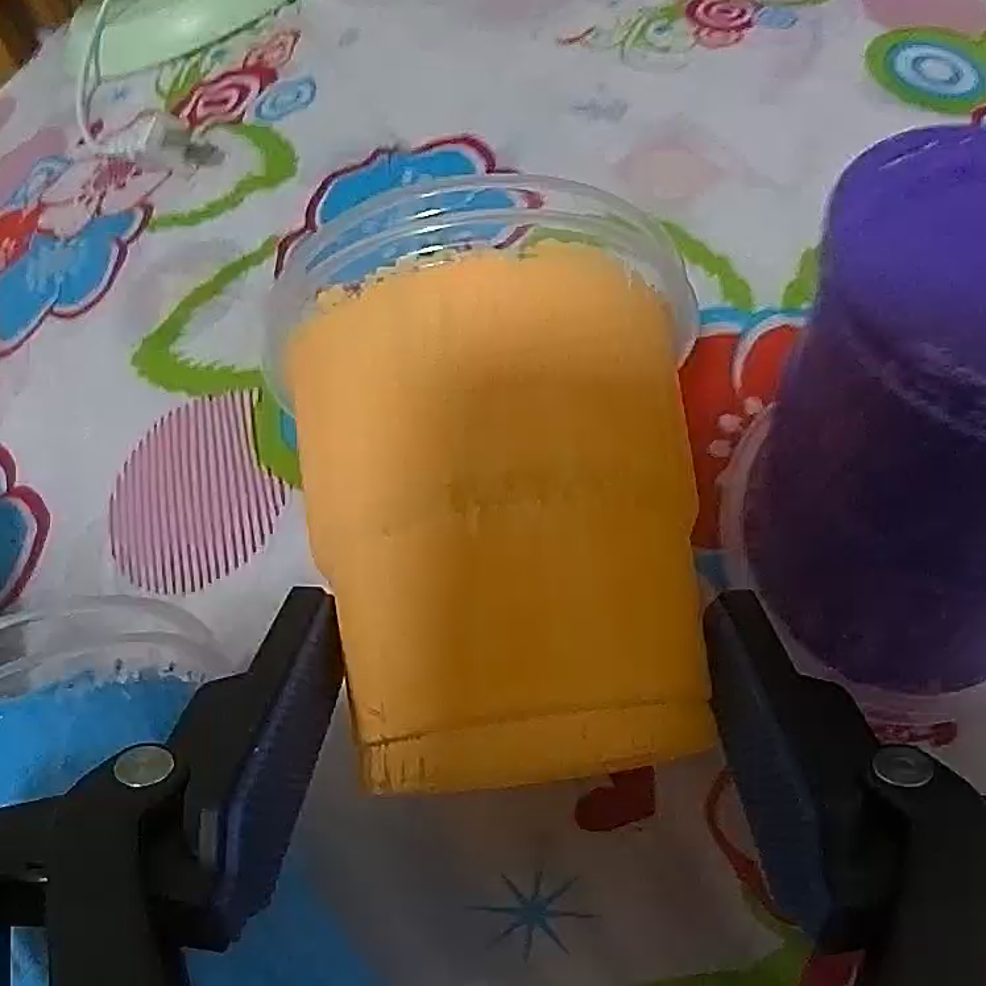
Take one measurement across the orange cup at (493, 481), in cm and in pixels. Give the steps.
Real size: about 5.7 cm
Edges: (302, 491), (694, 472)
Size in the image = sqrt((694 - 302)^2 + (491 - 472)^2) = 392 px
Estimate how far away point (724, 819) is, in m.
0.12
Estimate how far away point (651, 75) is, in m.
0.26
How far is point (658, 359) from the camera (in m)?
0.12
